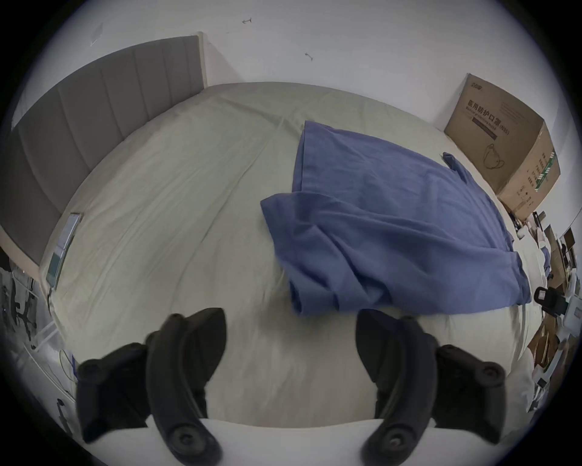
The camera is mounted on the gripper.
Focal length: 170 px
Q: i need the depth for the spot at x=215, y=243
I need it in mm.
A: 168 millimetres.
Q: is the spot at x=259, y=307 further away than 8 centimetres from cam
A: Yes
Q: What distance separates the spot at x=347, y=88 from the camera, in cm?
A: 68.7 centimetres from the camera.
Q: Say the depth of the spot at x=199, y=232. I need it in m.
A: I'd estimate 0.173 metres.
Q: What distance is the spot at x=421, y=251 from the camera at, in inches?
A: 6.5 inches, roughly.
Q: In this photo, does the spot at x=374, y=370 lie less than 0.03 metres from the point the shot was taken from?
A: No
